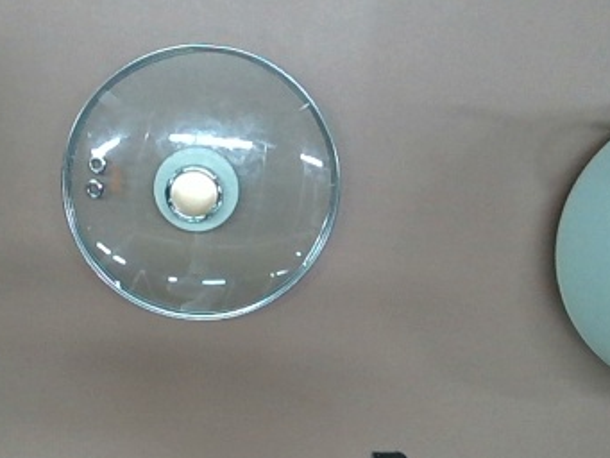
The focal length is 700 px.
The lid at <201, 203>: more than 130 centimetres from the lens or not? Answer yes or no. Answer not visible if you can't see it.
no

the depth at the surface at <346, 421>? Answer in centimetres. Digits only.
64.1

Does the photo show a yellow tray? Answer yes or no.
no

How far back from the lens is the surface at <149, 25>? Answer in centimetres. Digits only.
57.1

